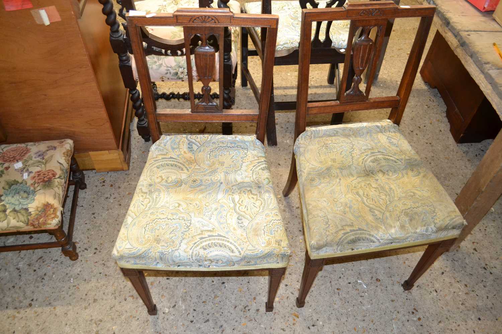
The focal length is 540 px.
(1) Is the upholstered cushion at [203, 208] more than 0.3 m wide, edge to edge? Answer in JSON.
Solution: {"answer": true}
